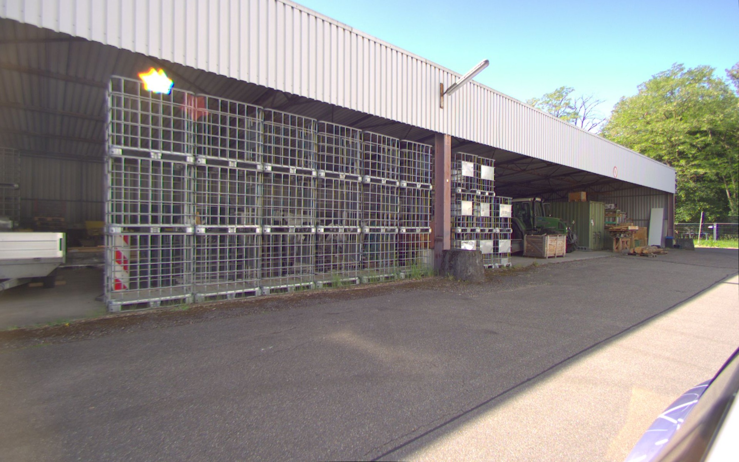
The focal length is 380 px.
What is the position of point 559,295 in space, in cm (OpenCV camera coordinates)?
(402, 136, 787)

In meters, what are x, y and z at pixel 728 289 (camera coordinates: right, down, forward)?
(8.55, 1.43, 8.97)

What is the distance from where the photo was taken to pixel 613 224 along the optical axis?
23683 millimetres

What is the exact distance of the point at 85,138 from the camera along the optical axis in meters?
14.7

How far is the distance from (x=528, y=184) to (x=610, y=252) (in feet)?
42.5

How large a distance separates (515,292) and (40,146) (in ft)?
60.4

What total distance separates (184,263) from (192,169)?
67.5 inches

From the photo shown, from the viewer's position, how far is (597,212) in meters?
22.8

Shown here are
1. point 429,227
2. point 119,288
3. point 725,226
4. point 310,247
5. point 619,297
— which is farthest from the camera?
point 725,226

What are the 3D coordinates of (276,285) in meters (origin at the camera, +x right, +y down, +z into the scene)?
(-1.75, 1.11, 7.57)

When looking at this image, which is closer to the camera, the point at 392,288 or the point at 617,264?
the point at 392,288

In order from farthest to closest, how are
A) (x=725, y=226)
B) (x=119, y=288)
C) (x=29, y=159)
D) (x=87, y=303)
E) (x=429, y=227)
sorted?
1. (x=725, y=226)
2. (x=29, y=159)
3. (x=429, y=227)
4. (x=119, y=288)
5. (x=87, y=303)

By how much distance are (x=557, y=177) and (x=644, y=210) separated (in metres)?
7.13

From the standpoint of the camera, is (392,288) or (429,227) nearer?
(392,288)

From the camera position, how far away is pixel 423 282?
9.18 metres

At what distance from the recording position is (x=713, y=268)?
13526mm

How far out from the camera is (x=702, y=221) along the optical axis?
36665mm

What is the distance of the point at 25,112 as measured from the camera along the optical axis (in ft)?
40.0

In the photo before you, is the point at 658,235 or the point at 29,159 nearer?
the point at 29,159

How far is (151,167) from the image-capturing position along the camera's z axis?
19.3ft

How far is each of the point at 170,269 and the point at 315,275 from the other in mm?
3042

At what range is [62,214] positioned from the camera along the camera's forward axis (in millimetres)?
16537

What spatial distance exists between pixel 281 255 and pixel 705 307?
7961mm
